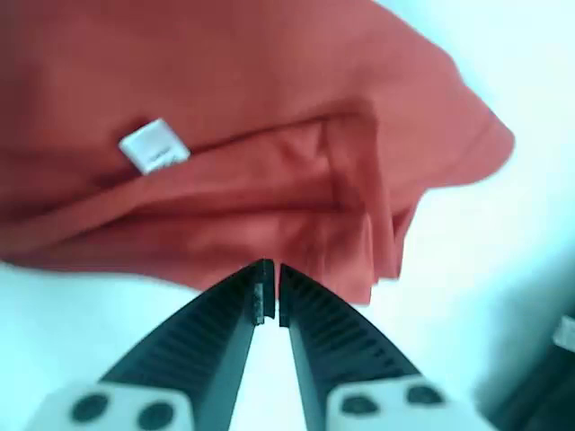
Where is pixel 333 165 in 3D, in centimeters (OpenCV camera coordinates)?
(1.5, -2.0, 16.0)

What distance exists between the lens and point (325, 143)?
0.517ft

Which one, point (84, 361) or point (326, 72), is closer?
point (326, 72)

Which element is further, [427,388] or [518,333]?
[518,333]

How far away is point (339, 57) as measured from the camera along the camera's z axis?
5.65 inches

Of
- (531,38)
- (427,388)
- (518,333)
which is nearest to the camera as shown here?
(427,388)

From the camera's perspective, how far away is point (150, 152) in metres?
0.161

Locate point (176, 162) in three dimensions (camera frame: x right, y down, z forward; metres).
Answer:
(-0.048, -0.021, 0.162)

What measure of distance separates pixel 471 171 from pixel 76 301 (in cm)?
19.2

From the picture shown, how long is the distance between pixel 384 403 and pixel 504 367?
6.79 inches

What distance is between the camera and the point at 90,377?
22.5 cm

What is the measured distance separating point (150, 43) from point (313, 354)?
120mm

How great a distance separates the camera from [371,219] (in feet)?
0.548

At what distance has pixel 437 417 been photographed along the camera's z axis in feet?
0.232

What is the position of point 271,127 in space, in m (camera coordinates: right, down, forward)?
(-0.010, -0.034, 0.158)

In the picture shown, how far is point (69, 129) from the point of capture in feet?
0.521

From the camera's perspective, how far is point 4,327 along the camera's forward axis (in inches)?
8.28

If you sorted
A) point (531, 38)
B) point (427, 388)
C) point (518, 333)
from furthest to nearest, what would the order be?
point (518, 333) > point (531, 38) > point (427, 388)

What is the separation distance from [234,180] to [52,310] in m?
0.123

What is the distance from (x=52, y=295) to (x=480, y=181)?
205 mm

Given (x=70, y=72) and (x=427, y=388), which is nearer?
(x=427, y=388)

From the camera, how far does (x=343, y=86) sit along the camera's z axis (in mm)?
148

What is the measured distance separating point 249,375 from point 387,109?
157 millimetres
